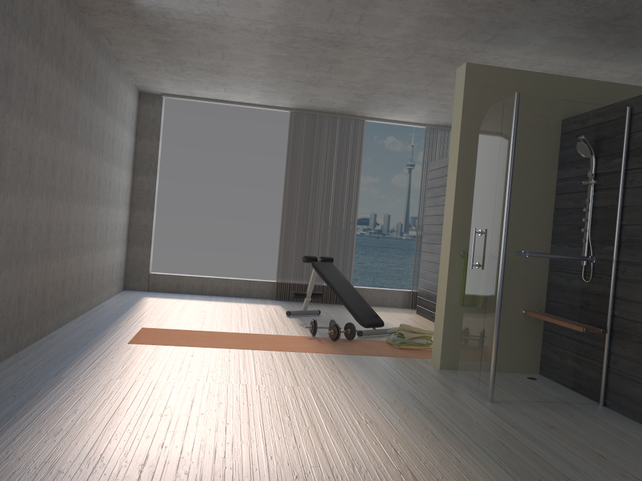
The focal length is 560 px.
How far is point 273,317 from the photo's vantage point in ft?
21.4

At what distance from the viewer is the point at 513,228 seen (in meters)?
3.70

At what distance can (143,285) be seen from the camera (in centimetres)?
781

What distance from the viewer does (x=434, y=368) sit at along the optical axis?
457cm

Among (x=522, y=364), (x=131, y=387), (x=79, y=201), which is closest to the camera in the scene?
(x=131, y=387)

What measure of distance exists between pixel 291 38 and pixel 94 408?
354 cm

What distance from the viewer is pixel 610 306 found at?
3829mm

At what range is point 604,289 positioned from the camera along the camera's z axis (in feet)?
12.5

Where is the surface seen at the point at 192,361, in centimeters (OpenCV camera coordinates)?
(-96, 90, 414)

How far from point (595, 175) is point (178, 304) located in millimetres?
4918

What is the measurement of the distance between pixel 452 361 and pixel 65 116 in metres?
3.78

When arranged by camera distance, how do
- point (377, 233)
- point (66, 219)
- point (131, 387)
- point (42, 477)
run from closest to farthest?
point (42, 477)
point (131, 387)
point (66, 219)
point (377, 233)

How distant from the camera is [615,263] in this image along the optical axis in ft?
12.6

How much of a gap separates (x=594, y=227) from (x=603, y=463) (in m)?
1.63

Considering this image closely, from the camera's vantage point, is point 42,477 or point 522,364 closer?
point 42,477

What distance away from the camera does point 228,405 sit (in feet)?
10.5

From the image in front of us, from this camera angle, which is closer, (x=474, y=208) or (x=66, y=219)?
(x=474, y=208)

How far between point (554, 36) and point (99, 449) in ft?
14.2

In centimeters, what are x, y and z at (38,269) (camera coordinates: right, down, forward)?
(-217, 22, 427)

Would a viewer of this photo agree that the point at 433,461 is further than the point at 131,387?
No

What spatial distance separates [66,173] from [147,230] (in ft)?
10.1

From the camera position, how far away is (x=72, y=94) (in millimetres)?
4747

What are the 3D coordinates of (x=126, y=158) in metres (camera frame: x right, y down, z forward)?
(-2.52, -1.06, 7.19)
